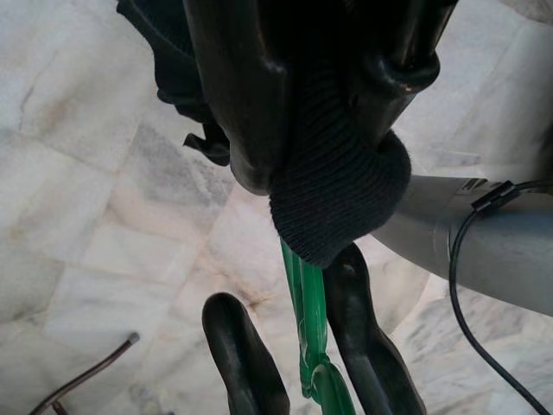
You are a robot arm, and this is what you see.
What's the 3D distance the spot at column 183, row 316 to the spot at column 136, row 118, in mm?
558 mm
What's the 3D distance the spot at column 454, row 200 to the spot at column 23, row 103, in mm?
773 mm
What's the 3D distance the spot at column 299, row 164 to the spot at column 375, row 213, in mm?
17 mm
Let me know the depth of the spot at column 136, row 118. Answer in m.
0.707 m
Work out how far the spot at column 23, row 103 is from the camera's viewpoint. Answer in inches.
26.0 in
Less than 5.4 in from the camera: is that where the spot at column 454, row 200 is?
No
